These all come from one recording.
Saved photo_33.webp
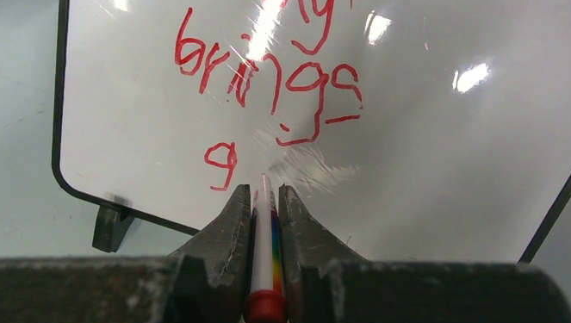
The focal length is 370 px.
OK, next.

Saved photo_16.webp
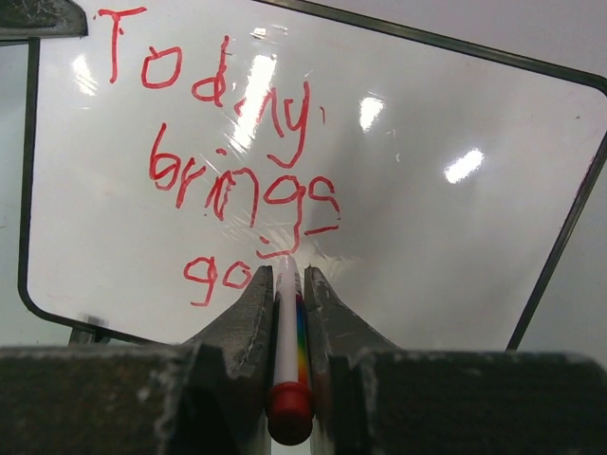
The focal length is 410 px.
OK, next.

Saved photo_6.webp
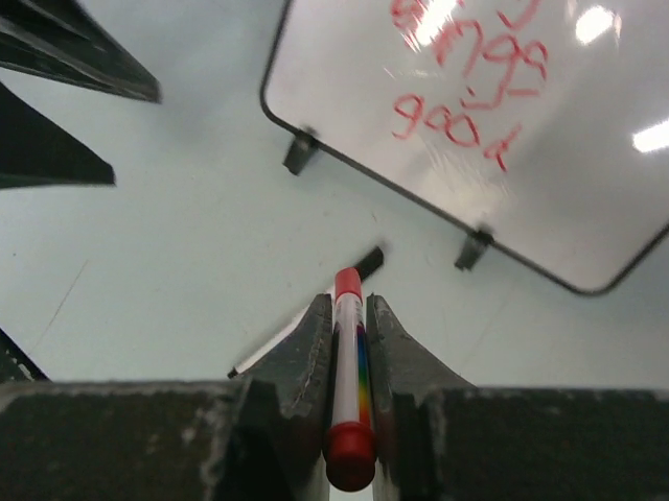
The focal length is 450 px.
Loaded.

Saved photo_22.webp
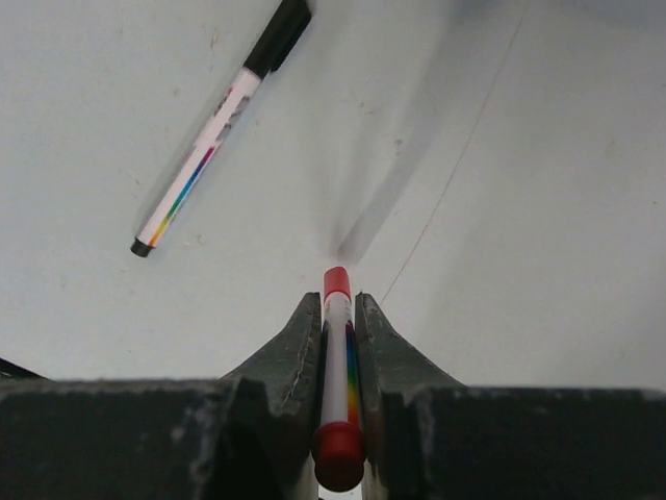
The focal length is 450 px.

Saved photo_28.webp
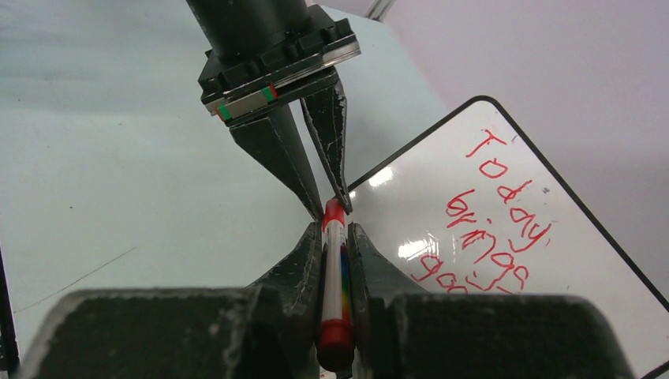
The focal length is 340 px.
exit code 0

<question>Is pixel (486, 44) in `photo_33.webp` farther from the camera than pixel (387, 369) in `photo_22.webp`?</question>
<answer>Yep</answer>
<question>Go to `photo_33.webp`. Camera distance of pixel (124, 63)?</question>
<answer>208 mm</answer>
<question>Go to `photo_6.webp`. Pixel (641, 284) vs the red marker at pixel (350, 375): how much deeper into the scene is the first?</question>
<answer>248 mm</answer>
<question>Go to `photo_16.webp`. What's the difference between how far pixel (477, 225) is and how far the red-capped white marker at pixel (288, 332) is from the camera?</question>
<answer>119 mm</answer>
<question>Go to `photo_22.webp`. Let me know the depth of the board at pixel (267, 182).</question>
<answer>217 mm</answer>
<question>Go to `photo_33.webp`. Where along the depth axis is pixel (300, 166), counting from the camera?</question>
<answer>216 mm</answer>
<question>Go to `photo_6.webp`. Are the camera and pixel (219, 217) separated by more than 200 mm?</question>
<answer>Yep</answer>
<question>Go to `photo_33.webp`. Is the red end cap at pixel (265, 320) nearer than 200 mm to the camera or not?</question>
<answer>Yep</answer>
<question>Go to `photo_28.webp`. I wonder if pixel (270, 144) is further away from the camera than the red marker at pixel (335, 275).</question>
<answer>Yep</answer>
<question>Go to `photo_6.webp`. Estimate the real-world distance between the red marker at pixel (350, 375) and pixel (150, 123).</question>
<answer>345 mm</answer>
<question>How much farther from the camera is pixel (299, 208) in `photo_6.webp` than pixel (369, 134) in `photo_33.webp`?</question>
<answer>150 mm</answer>
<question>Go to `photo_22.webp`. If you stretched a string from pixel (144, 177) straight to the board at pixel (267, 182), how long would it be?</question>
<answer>59 mm</answer>
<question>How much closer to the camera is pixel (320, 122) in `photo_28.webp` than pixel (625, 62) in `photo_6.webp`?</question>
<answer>72 mm</answer>
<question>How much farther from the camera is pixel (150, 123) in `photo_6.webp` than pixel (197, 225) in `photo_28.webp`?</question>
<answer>79 mm</answer>
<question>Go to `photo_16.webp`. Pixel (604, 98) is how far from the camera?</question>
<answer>198 mm</answer>
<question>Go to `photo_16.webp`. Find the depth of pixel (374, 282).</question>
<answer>230 mm</answer>
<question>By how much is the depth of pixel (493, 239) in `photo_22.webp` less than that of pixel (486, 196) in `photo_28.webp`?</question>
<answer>110 mm</answer>
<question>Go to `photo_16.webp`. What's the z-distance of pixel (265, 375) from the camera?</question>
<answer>83 mm</answer>
